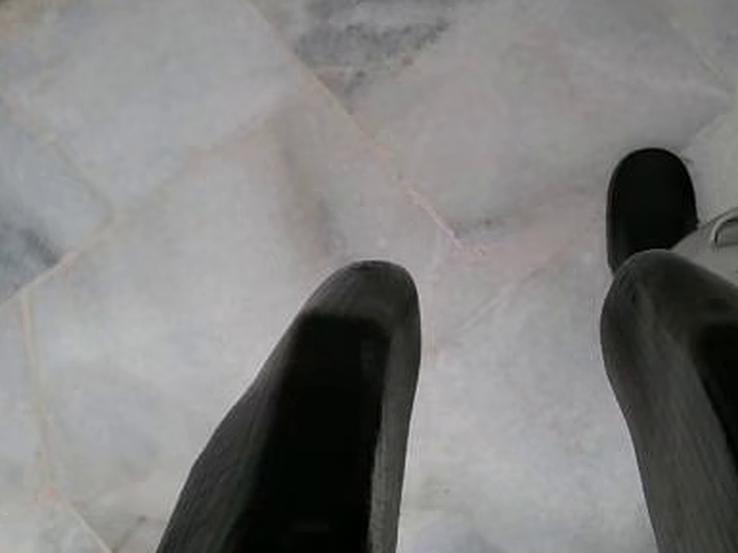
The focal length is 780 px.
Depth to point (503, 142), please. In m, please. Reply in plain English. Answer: From the viewpoint of this photo, point (503, 142) is 0.661 metres away.
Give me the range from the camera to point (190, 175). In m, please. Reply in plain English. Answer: Point (190, 175) is at a depth of 0.744 metres.
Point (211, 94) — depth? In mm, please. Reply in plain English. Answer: The z-distance from the camera to point (211, 94) is 729 millimetres.
